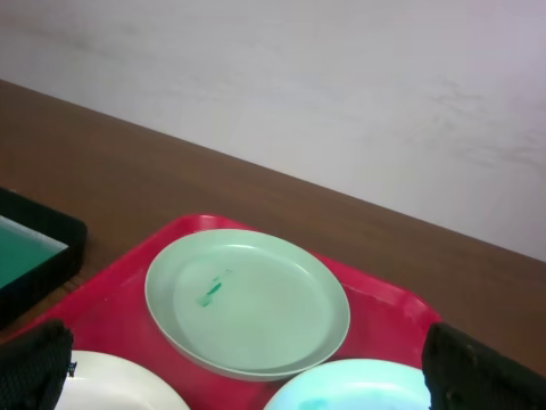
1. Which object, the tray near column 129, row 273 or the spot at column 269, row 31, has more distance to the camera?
spot at column 269, row 31
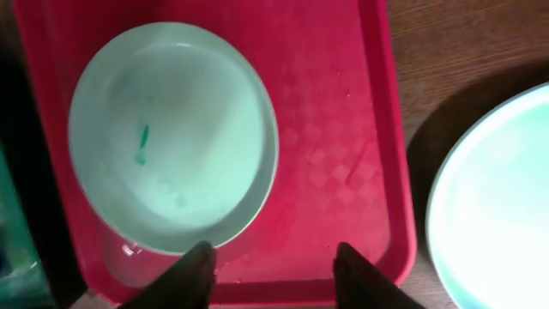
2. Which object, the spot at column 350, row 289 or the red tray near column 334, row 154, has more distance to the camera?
red tray near column 334, row 154
